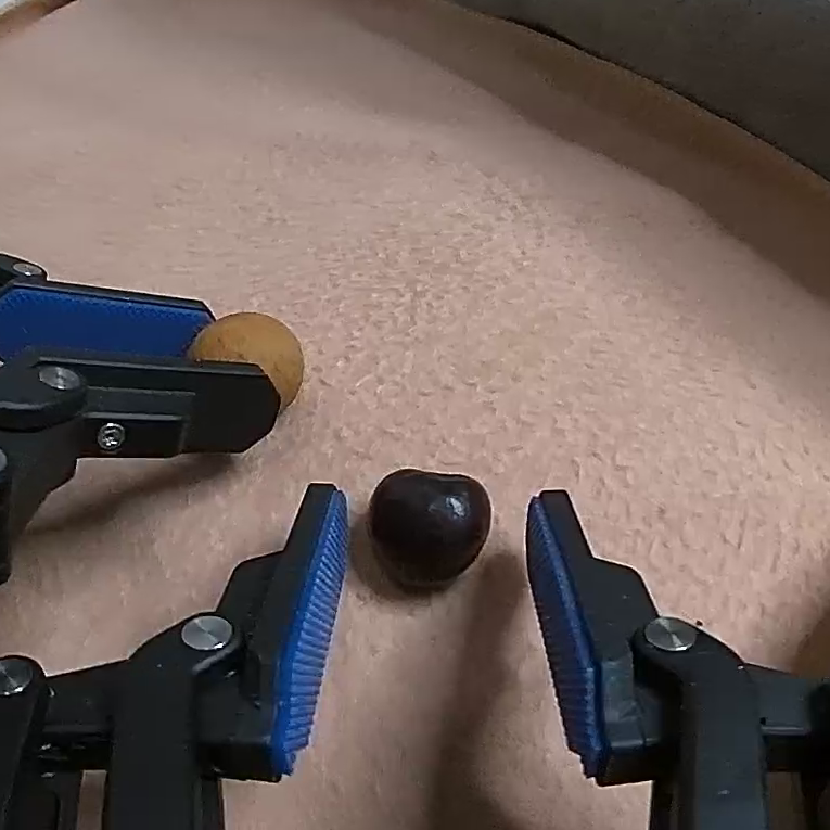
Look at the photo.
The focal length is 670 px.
The dark cherry @ [426, 516] is approximately 22 mm in width.
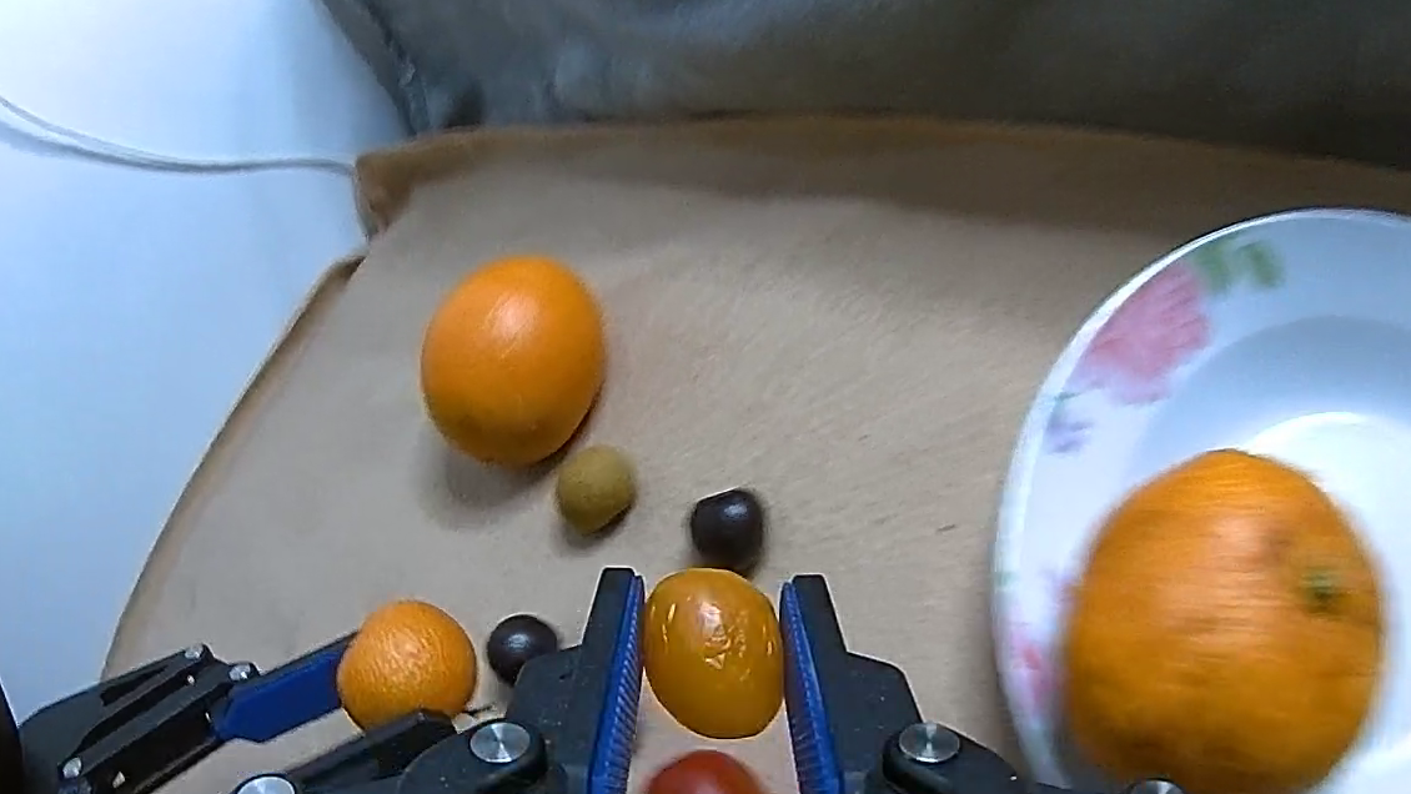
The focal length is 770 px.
The orange @ [512, 353] is approximately 64 mm in width.
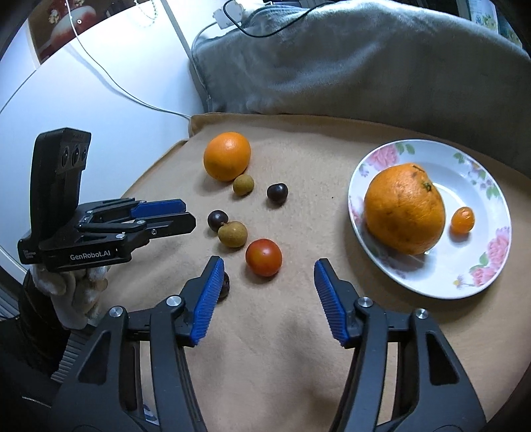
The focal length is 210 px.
The tomato @ [262, 254] is approximately 31 mm in width.
